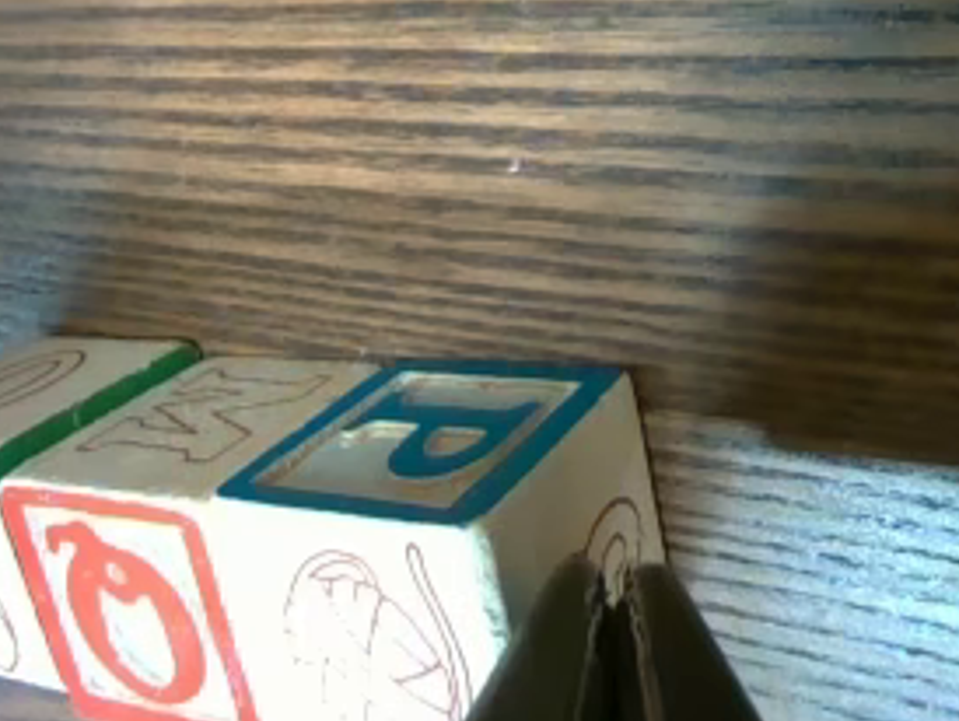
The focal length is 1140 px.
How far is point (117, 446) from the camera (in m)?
0.12
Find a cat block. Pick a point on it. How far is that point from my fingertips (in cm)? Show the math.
Where the fingertips would meet: pixel (606, 625), depth ≈ 9.5 cm
Cat block: pixel (404, 516), depth ≈ 9.6 cm
Ahead = object depth - fingertip depth = 9.6 - 9.5 = 0.1 cm
Right of the fingertips ≈ -1.7 cm
Down from the fingertips ≈ -0.9 cm
Distance = sqrt(ahead^2 + right^2 + down^2) = sqrt(0.1^2 + (-1.7)^2 + (-0.9)^2) = 1.9 cm
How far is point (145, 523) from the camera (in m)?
0.11
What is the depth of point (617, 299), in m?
0.11
